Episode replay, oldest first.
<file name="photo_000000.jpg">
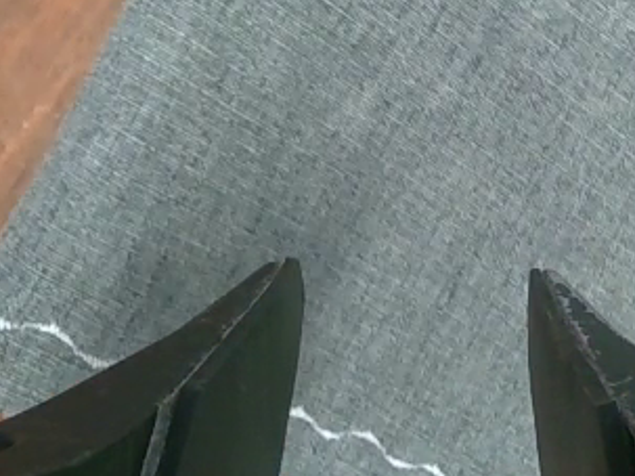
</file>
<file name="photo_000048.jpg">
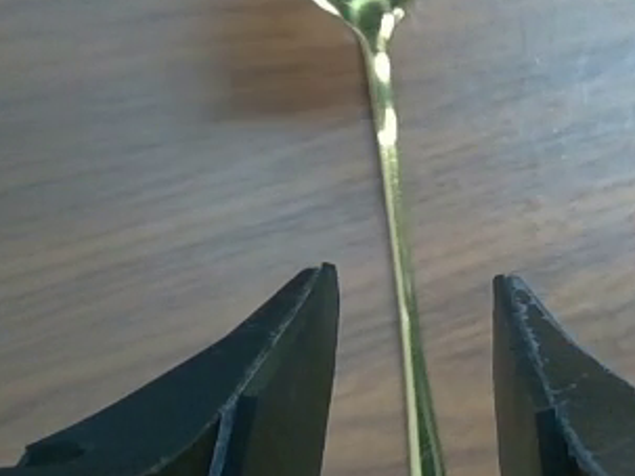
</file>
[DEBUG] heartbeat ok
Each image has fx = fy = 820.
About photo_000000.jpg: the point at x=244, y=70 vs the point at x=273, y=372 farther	point at x=244, y=70
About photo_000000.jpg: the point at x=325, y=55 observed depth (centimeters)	21.4
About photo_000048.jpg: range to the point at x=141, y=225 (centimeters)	21.2
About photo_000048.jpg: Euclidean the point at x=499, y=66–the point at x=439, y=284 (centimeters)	6.2
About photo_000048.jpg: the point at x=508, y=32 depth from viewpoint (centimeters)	18.9
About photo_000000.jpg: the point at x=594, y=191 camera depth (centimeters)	22.5
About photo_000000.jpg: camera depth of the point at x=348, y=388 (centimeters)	23.9
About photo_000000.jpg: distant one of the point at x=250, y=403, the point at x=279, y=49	point at x=279, y=49
